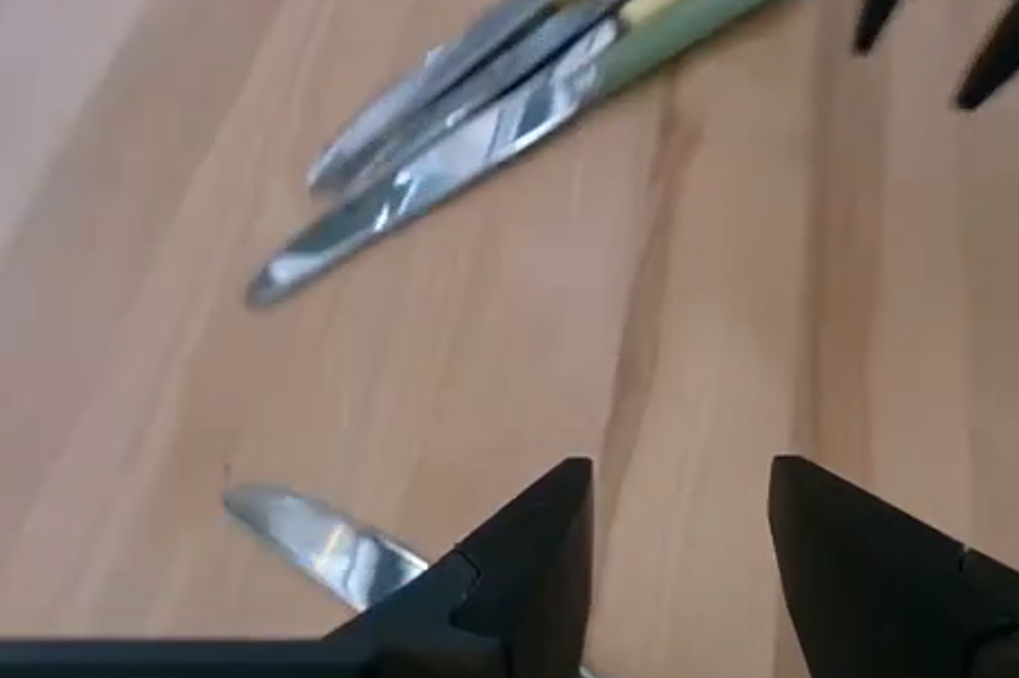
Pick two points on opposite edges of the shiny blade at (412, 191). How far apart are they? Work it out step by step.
True size ≈ 12.8 cm
Edge pixels: (252, 303), (588, 69)
Size in the image = sqrt((588 - 252)^2 + (303 - 69)^2) = 409 px
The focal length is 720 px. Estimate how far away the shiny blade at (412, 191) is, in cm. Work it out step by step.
Depth = focal length * true size / size in the image = 720 * 12.8 / 409 = 22.5 cm
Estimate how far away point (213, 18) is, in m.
0.25
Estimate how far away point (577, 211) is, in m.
0.22
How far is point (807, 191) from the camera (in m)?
0.22
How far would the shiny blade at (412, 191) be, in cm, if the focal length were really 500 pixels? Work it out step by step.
Depth = focal length * true size / size in the image = 500 * 12.8 / 409 = 15.6 cm
